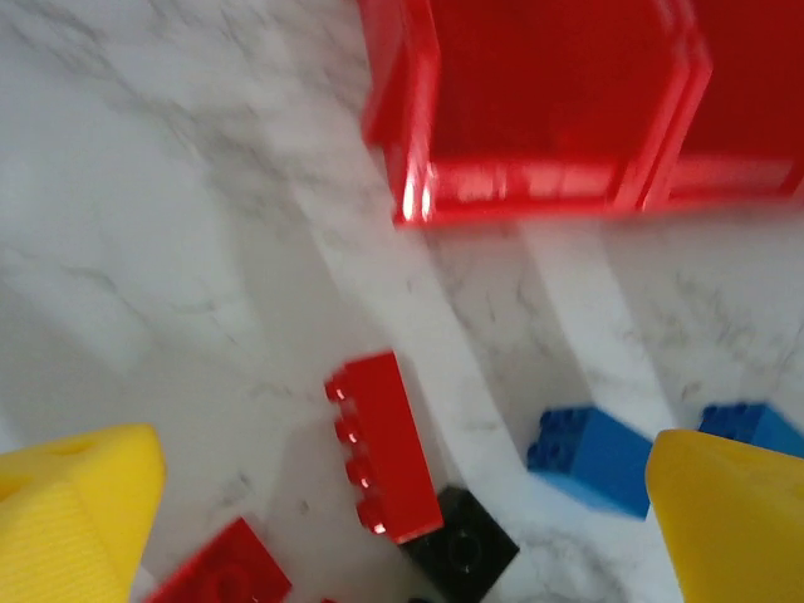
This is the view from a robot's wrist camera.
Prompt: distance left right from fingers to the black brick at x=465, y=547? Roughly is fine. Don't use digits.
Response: Right: twenty-two millimetres.

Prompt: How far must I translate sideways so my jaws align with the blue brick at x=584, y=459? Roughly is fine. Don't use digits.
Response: Right: seventy millimetres.

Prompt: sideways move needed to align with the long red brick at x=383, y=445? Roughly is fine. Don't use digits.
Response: Left: eight millimetres.

